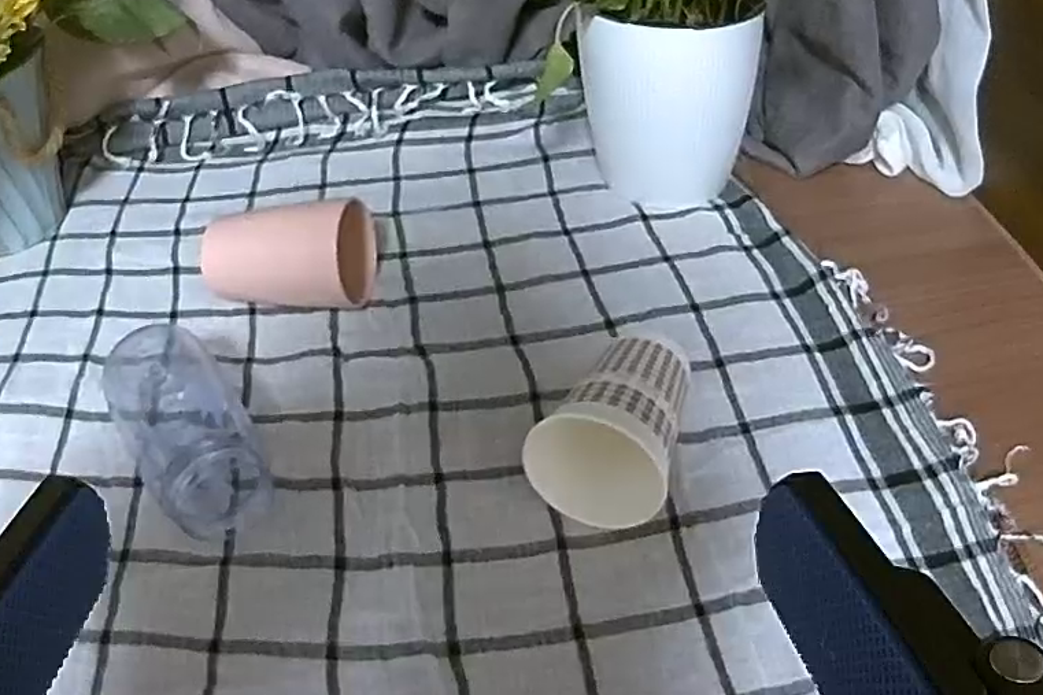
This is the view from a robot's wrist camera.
**What's the real length of the pink cup at pixel [309, 254], longest dimension? Reply in plain English.**
11.9 centimetres or so.

**length the white paper cup at pixel [598, 458] please
Reply in plain English.**
Best guess, 9.8 centimetres.

**Looking at the white paper cup at pixel [598, 458], how wide is it? Reply in plain English.**
Probably around 6.4 centimetres.

**Grasp planning: width of the pink cup at pixel [309, 254]? Reply in plain English.**
6.6 centimetres, roughly.

**Which of the checked cloth and the white potted plant at pixel [666, 0] is at the greater distance from the camera? Reply in plain English.**
The white potted plant, by depth.

**depth check: the white plant pot vs the white paper cup at pixel [598, 458], which is farther
Reply in plain English.**
The white plant pot is the more distant one.

